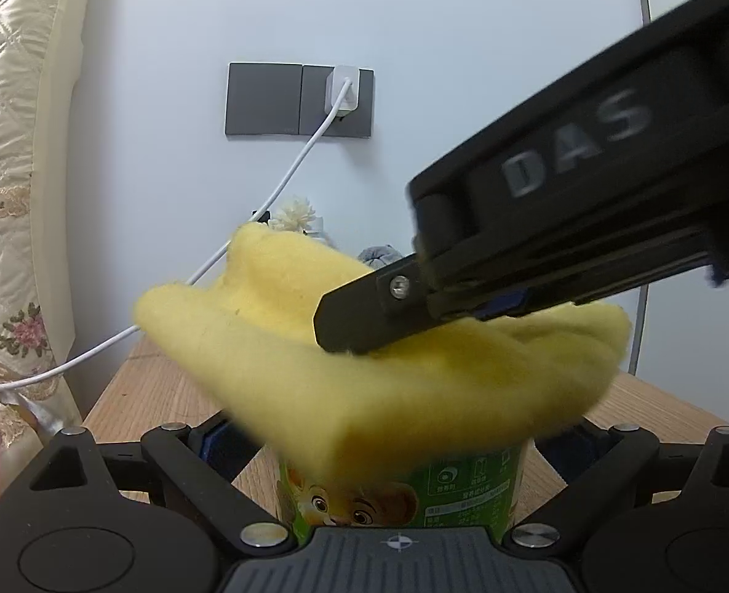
Give the 3D distance separating the point at (338, 22) and the point at (86, 64). (in millimeters) Digits only.
Answer:
291
Find the depth of the point at (173, 395). (in millimeters) Digits only.
Answer:
274
Depth estimate for the point at (527, 74), please. (in millimeters) Digits only.
Answer:
513
For this photo, is the point at (202, 500) or the point at (163, 268) closer to the camera?
Answer:
point at (202, 500)
The point at (86, 64) — depth (millimeters)? Digits only.
Answer:
395
